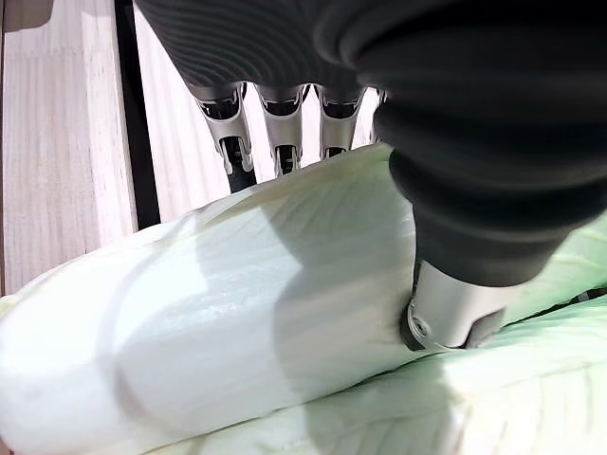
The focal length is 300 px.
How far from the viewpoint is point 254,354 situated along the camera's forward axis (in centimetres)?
9.9

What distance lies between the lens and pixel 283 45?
67 mm

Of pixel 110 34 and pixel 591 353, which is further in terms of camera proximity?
pixel 110 34

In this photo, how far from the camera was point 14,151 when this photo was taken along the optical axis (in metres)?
0.180

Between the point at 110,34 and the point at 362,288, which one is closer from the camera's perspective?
the point at 362,288

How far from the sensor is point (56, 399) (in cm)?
9.5

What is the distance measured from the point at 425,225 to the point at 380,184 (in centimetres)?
4.6

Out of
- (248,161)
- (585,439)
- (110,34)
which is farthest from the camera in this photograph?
(110,34)

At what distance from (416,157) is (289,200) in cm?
6.2

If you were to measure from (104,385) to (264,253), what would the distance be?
0.066 m

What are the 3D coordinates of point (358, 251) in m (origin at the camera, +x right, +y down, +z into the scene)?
(0.016, 0.002, 0.097)

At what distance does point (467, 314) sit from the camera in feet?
0.249

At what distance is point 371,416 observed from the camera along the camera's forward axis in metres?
0.100

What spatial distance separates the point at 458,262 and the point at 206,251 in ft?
0.278

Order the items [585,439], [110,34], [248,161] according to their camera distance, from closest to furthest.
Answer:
1. [585,439]
2. [248,161]
3. [110,34]

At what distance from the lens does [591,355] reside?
0.105m

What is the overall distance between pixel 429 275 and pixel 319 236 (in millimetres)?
38

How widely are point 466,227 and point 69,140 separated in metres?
0.222

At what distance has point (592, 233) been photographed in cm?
10.7

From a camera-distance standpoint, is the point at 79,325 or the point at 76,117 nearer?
the point at 79,325

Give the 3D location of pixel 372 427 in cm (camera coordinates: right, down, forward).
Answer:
(2.1, 6.0, 9.8)

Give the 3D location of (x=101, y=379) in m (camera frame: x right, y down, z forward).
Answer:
(-0.068, 0.044, 0.097)

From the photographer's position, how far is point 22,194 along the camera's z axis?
6.87 inches
